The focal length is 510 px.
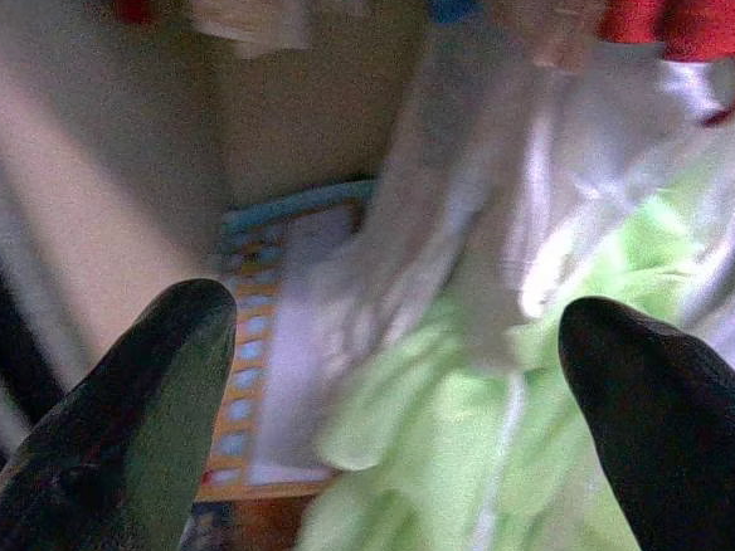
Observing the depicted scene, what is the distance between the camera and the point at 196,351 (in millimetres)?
78

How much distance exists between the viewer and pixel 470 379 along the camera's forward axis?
13.55 inches

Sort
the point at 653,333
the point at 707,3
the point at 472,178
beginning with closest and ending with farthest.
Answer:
the point at 653,333, the point at 707,3, the point at 472,178

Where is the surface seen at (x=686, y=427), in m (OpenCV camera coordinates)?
(0.041, 0.019, 0.065)

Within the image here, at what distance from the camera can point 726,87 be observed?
209 mm

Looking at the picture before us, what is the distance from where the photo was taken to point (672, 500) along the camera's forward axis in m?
0.07

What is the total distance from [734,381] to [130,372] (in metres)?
0.08

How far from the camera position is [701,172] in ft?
0.83

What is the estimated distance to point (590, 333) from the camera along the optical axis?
0.298 feet

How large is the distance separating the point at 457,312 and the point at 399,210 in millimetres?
143

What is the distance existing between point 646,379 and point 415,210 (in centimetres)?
37.0

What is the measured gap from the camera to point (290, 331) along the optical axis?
55.8 centimetres

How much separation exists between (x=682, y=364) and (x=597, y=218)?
220 millimetres

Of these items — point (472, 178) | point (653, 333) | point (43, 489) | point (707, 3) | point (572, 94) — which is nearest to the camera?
point (43, 489)

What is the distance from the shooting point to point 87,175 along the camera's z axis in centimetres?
41.5

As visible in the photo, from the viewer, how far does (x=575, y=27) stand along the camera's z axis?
0.18m

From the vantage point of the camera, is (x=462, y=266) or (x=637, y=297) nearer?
(x=637, y=297)

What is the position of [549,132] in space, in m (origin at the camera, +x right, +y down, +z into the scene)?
(0.098, -0.077, 0.276)

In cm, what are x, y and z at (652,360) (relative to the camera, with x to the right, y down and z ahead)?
(4.1, 1.2, 7.3)

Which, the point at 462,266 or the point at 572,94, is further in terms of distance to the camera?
the point at 462,266

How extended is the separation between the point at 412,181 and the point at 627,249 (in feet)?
0.72

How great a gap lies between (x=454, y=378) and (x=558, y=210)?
0.13 m

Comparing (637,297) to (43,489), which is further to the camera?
(637,297)
